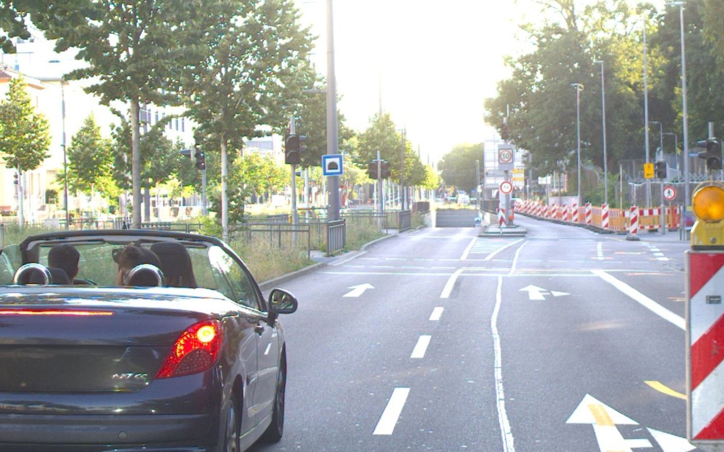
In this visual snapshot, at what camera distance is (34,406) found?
879cm

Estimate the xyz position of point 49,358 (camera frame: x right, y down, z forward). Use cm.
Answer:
(-144, 61, 882)

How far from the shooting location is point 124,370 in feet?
28.9

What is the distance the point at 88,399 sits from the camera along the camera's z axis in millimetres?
8792

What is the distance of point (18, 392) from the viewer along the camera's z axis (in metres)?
8.79

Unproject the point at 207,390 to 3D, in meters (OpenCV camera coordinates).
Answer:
(-0.72, 0.76, 8.86)

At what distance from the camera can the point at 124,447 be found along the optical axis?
8.68 metres

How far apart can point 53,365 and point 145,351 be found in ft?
1.40

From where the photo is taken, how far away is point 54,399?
8.78 meters

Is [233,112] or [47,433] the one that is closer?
[47,433]

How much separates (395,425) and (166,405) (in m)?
4.40

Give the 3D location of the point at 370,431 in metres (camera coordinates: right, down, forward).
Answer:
(0.06, 1.35, 12.63)

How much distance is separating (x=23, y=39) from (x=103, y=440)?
1086cm

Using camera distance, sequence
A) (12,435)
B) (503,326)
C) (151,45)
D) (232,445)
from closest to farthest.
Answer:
(12,435) < (232,445) < (503,326) < (151,45)

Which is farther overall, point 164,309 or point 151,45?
point 151,45

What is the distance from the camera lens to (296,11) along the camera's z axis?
37848 millimetres

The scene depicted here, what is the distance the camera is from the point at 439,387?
15651 mm

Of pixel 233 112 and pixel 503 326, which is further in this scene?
pixel 233 112

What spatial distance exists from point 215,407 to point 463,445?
3403mm

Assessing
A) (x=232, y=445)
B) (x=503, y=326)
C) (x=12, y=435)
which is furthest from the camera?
(x=503, y=326)

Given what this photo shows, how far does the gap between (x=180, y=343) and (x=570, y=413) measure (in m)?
5.64

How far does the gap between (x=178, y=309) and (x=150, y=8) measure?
20.3m

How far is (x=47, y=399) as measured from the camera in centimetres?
882
